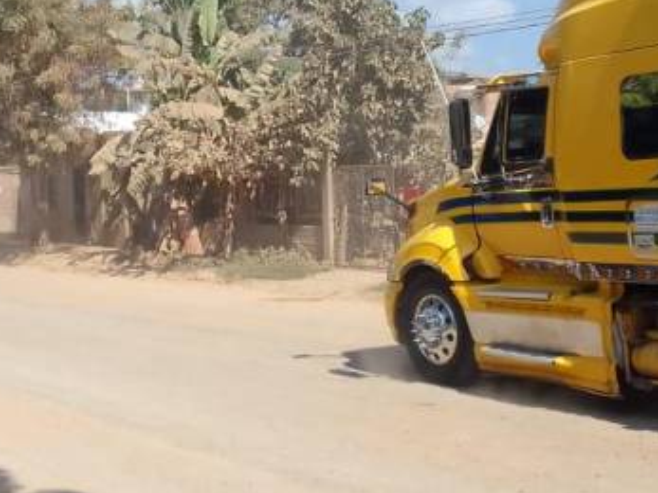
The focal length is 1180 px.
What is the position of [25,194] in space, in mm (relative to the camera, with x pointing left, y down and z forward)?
(9599, -1653, 37193)

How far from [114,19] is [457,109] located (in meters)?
20.9

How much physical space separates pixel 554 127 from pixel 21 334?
9.02 m

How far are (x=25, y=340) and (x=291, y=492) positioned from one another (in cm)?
886

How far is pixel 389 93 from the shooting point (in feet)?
83.4

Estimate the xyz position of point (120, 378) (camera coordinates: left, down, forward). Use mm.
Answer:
(2057, 1298, 11650)

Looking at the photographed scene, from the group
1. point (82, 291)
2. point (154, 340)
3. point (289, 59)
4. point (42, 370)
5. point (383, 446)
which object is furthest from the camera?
point (289, 59)

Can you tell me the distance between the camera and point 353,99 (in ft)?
82.5

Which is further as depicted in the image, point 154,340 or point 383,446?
point 154,340

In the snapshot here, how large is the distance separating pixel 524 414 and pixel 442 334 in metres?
1.47

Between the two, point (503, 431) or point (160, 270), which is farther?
point (160, 270)

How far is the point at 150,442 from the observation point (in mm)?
8571

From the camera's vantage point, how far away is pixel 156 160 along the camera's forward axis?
24438mm

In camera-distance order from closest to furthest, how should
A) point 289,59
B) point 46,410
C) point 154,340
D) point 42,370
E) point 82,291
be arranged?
point 46,410
point 42,370
point 154,340
point 82,291
point 289,59

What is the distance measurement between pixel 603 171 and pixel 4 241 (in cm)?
3311

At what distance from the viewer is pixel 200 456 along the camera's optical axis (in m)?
8.09

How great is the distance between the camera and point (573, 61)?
9052 mm

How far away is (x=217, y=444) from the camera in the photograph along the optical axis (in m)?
8.43

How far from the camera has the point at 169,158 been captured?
24155 millimetres

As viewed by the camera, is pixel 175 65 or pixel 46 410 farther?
pixel 175 65

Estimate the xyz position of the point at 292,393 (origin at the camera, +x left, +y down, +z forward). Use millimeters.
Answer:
(320, 1307, 10518)

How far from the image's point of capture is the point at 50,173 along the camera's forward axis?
35138 mm

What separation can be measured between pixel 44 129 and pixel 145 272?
5844 millimetres
